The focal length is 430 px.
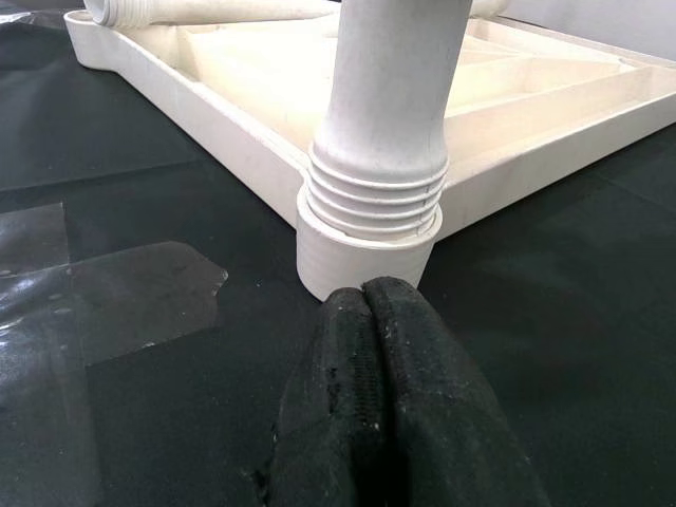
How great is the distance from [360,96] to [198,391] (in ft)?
0.29

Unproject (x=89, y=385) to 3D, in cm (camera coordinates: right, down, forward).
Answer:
(-7.3, 3.8, 12.5)

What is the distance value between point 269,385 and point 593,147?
21.2cm

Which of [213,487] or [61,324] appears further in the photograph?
[61,324]

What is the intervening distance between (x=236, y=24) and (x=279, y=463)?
1.164 feet

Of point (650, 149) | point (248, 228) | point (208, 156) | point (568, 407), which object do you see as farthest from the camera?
point (650, 149)

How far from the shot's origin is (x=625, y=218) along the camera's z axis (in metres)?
0.21

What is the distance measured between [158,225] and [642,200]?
23.9 centimetres

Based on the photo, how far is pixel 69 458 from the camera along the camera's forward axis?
0.11 meters

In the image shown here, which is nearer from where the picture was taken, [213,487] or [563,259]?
[213,487]

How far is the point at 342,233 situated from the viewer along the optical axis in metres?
0.12

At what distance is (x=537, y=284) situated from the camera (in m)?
0.17

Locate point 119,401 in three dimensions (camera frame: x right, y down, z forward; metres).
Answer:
(-0.061, 0.042, 0.120)

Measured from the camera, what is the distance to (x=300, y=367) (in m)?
0.07

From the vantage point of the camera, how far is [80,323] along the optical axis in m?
0.14

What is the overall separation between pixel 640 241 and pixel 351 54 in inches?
7.31

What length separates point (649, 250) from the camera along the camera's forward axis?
21.8 cm

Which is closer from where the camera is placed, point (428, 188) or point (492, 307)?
point (428, 188)

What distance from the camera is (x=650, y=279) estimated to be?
0.701ft

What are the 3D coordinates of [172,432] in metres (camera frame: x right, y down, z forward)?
(-0.041, 0.044, 0.105)

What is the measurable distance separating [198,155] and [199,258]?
0.177ft

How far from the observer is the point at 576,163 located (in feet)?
0.73

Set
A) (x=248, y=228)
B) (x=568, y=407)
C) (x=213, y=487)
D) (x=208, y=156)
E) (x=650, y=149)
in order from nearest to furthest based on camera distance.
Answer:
(x=213, y=487) < (x=568, y=407) < (x=248, y=228) < (x=208, y=156) < (x=650, y=149)
